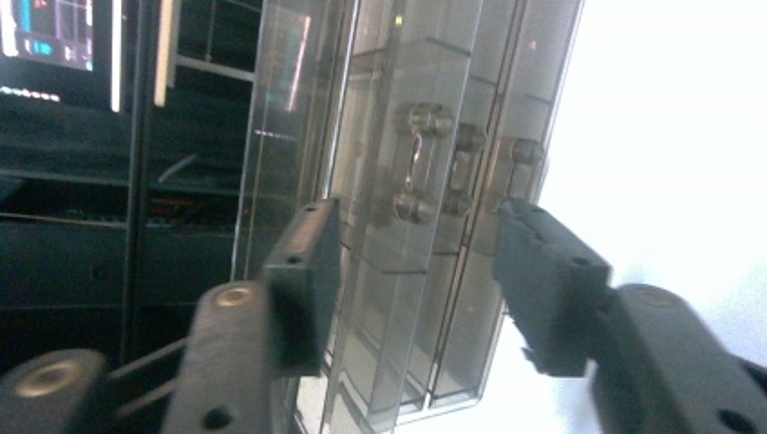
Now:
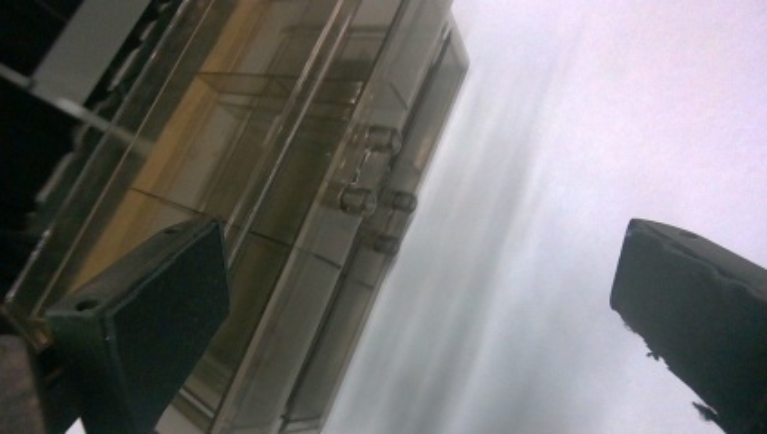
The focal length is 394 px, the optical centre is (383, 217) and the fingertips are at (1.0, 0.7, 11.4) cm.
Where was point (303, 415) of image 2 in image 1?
[453, 389]
